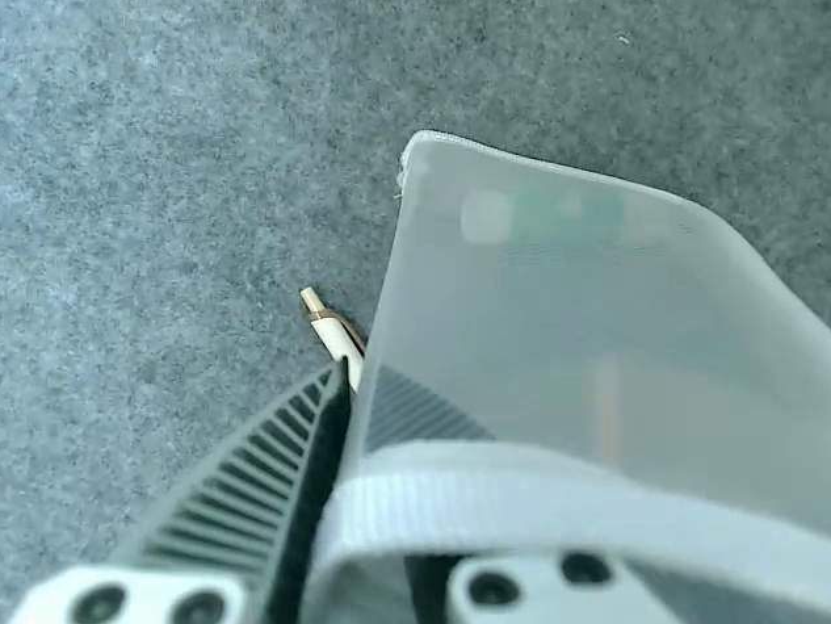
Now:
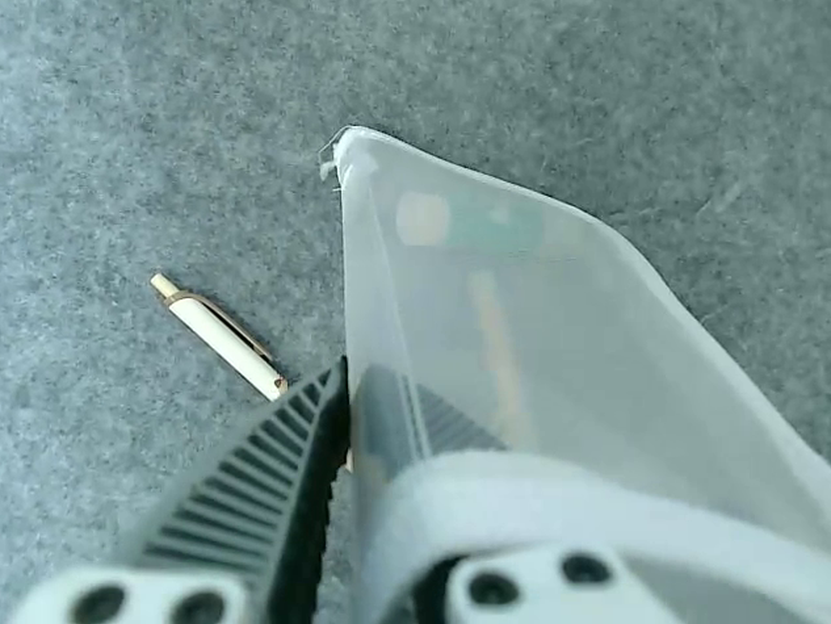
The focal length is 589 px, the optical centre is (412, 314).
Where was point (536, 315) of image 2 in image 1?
[700, 439]
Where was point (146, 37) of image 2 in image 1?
[353, 56]
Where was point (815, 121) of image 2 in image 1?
out of view
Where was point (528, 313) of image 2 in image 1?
[693, 435]
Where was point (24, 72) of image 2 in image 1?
[229, 61]
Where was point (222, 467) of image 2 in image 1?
on the gripper
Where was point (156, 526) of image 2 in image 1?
on the gripper
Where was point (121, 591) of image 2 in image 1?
on the gripper
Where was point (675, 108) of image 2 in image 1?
out of view
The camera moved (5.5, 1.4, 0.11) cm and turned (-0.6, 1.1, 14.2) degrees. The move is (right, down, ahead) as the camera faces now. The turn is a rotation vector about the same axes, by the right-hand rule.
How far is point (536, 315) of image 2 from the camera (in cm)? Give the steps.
Same point in image 1: (700, 439)
Lens distortion: small
With the camera's turn undone = (700, 439) rotated by (0.6, -1.1, -14.2) degrees = (707, 359)
Shift in x = 707 − 536 = 171 px
Pixels from centre = 707 − 412 = 295 px
Depth = (focal length × move right − pixels from centre × move ahead) ÷ shift = (589 × 5.5 − 295 × 0.11) ÷ 171 = (3239.5 − 32.45) ÷ 171 = 3207.05 ÷ 171 = 18.8 cm
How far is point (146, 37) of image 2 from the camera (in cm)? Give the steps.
Same point in image 1: (353, 56)
Lens distortion: small
With the camera's turn undone = (353, 56) rotated by (0.6, -1.1, -14.2) degrees = (279, 72)
Shift in x = 279 − 146 = 133 px
Pixels from centre = 279 − 412 = -133 px
Depth = (focal length × move right − pixels from centre × move ahead) ÷ shift = (589 × 5.5 − (-133) × 0.11) ÷ 133 = (3239.5 − (-14.63)) ÷ 133 = 3254.13 ÷ 133 = 24.5 cm
